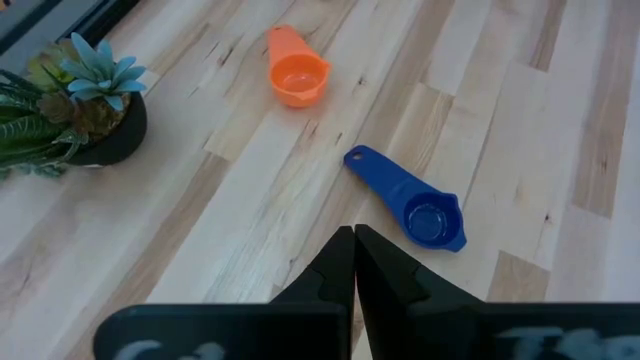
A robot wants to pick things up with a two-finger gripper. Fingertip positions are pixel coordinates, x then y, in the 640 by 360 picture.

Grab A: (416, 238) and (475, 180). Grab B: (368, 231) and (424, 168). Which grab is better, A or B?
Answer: B

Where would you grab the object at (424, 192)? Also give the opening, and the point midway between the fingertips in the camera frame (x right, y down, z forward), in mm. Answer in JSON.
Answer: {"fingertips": [[380, 238], [413, 168]], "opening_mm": 80, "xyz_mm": [70, 17, 307]}

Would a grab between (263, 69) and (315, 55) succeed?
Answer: Yes

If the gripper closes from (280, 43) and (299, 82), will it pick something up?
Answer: No

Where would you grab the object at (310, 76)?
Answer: [[263, 84], [334, 71]]

